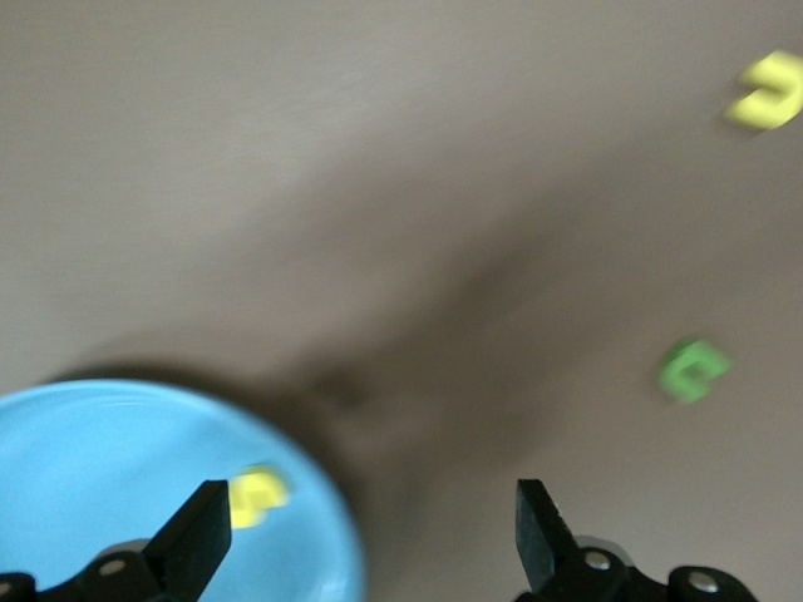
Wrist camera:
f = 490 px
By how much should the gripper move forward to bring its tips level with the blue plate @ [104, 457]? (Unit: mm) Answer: 49 millimeters
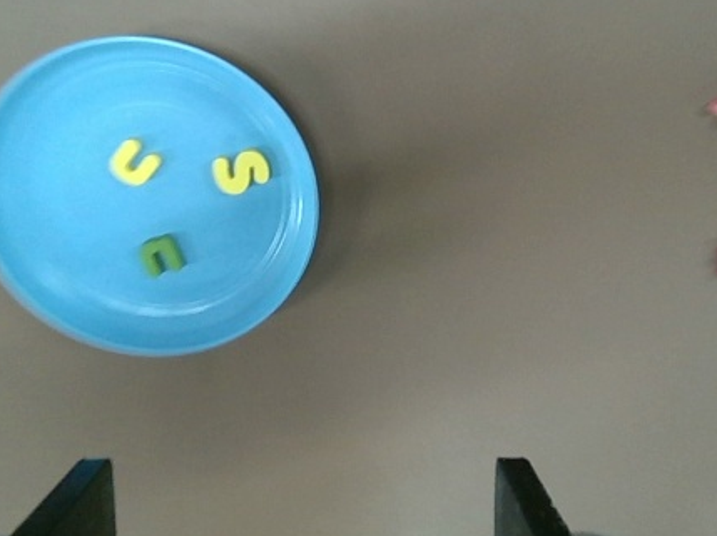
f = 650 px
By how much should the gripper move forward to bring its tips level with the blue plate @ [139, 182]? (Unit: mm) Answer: 225 millimeters
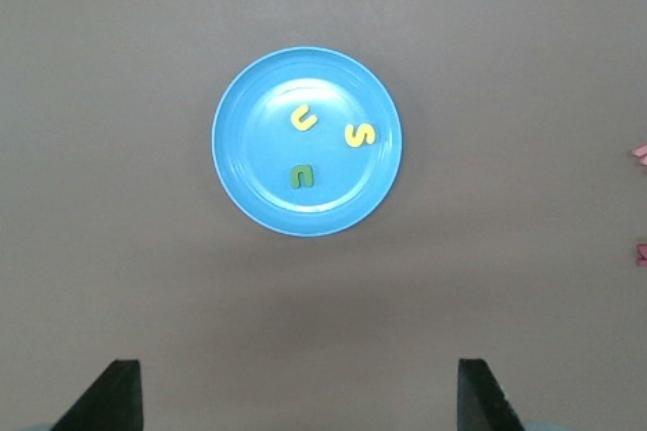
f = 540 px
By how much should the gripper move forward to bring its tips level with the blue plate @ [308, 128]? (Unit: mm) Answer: 415 millimeters
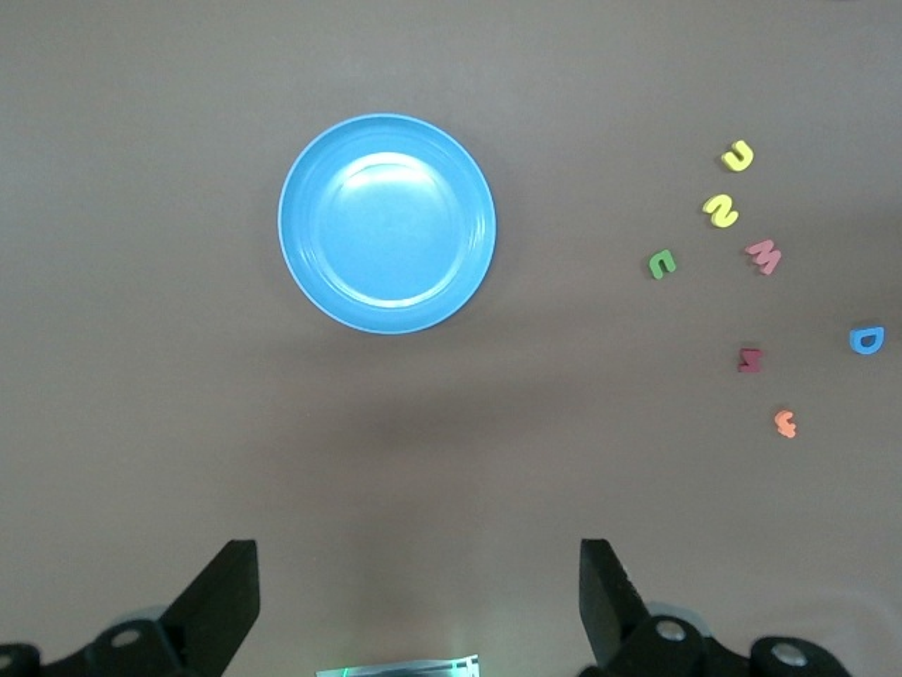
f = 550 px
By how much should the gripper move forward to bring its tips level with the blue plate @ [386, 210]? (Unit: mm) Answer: 359 millimeters
